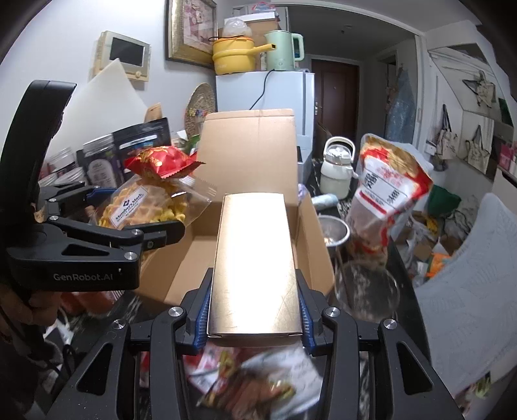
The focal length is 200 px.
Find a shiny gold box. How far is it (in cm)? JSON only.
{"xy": [254, 302], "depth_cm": 8.6}
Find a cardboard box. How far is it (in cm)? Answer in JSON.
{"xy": [248, 149], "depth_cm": 42.3}
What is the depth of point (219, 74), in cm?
81.9
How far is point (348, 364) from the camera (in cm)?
4.5
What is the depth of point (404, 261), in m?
1.220
